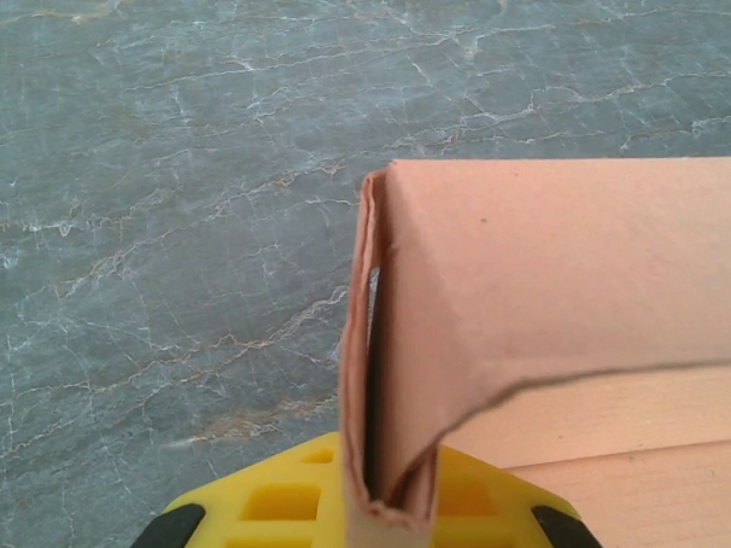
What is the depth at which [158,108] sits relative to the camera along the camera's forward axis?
0.256 m

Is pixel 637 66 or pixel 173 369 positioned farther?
pixel 637 66

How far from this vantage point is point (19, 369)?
7.01 inches

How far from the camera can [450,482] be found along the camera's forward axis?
2.80 inches

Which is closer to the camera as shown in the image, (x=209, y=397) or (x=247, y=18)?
(x=209, y=397)

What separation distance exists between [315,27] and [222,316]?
0.682ft

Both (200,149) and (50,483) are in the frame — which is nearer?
(50,483)

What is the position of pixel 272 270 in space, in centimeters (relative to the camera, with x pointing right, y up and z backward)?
(-4.1, 0.1, -20.7)

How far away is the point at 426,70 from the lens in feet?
0.936

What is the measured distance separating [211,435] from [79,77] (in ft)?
0.727

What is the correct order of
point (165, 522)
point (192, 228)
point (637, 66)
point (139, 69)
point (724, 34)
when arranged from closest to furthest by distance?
point (165, 522)
point (192, 228)
point (139, 69)
point (637, 66)
point (724, 34)

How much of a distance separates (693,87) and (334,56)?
22.1cm

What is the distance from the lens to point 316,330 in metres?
0.194

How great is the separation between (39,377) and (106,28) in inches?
8.88

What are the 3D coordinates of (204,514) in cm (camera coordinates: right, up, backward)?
(-2.1, -3.1, -6.1)

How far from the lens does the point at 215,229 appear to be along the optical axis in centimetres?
21.7

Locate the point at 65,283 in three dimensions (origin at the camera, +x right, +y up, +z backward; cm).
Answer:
(-12.7, -0.4, -19.8)

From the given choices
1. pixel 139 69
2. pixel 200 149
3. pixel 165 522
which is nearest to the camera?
pixel 165 522

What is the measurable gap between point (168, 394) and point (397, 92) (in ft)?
0.660

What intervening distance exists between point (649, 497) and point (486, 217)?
11.5 centimetres

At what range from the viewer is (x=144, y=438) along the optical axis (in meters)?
0.168

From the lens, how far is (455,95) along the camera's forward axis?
0.275 m

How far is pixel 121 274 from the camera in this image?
20.2cm
